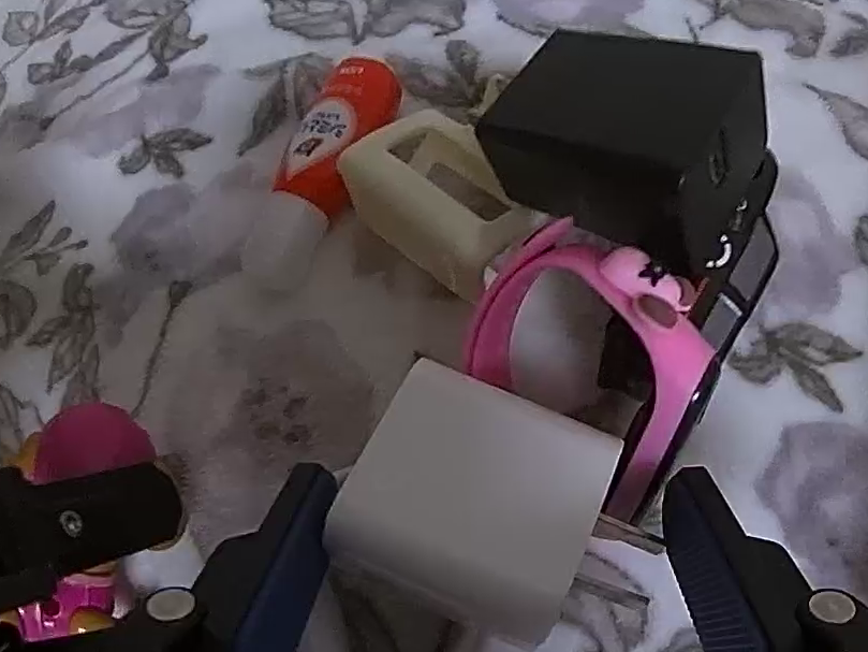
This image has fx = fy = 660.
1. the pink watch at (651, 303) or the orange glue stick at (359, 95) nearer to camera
The pink watch
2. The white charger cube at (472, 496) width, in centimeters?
4.0 cm
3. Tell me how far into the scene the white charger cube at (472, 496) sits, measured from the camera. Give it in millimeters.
103 mm
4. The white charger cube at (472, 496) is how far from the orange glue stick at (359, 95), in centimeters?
12.9 cm
